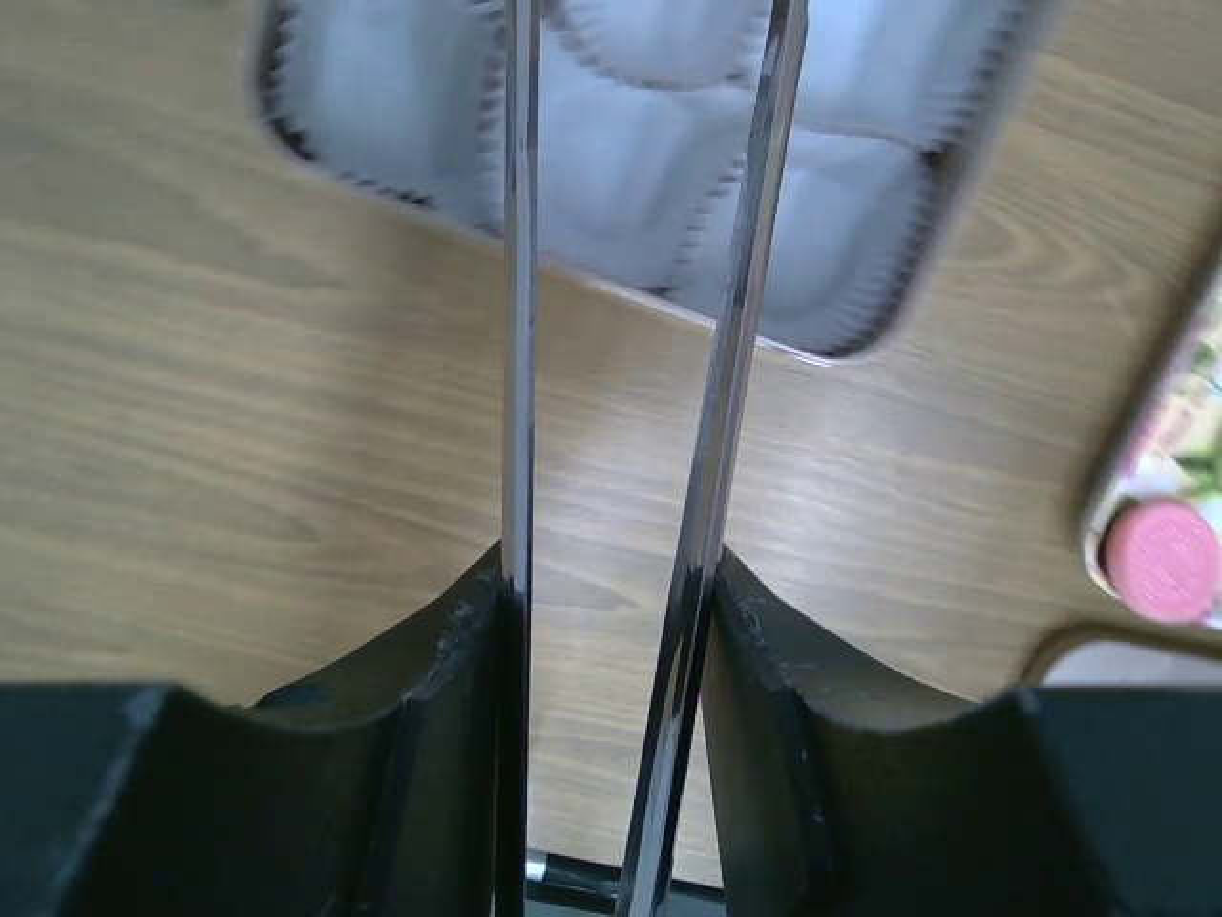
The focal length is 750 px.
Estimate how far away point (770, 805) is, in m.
0.071
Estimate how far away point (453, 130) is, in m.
0.221
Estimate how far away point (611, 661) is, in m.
0.301
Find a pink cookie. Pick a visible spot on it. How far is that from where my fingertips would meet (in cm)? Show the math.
Where the fingertips would meet: pixel (608, 553), depth ≈ 14.9 cm
Pink cookie: pixel (1159, 553), depth ≈ 27.8 cm
Forward = object depth - fingertip depth = 27.8 - 14.9 = 12.9 cm
Right of the fingertips ≈ 20.6 cm
Down from the fingertips ≈ 1.6 cm
Distance = √(forward² + right² + down²) = √(12.9² + 20.6² + 1.6²) = 24.4 cm
